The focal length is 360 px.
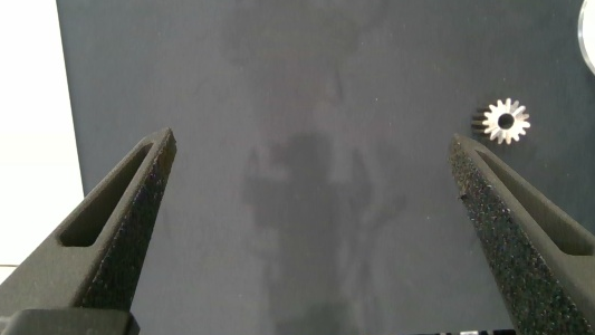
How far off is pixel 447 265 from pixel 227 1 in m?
0.36

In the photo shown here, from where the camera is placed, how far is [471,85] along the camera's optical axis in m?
0.36

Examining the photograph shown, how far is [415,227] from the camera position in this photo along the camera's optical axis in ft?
1.26

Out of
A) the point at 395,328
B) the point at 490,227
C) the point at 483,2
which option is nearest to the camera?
the point at 490,227

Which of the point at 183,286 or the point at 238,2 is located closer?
the point at 238,2

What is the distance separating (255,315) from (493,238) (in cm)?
35.1

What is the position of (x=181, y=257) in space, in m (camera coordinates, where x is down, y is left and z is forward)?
(0.099, 0.129, 0.398)

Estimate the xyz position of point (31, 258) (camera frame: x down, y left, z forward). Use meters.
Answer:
(0.018, 0.054, 0.071)

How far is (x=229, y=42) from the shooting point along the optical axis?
36.5cm

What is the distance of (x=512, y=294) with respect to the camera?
91mm

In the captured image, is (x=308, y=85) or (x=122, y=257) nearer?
(x=122, y=257)

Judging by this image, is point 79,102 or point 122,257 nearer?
point 122,257

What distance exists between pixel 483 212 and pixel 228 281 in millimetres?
342

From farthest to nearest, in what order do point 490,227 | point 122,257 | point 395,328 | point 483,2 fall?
point 395,328
point 483,2
point 490,227
point 122,257

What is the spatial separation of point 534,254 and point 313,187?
303mm

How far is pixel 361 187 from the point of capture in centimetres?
38.2

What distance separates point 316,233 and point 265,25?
22.4cm

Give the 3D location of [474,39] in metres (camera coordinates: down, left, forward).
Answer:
(-0.127, -0.175, 0.359)

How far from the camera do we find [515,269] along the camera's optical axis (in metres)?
0.09

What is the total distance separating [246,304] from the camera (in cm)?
40.2

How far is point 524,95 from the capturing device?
14.37 inches

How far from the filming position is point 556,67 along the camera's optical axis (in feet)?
1.18

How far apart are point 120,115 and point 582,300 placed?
400 millimetres
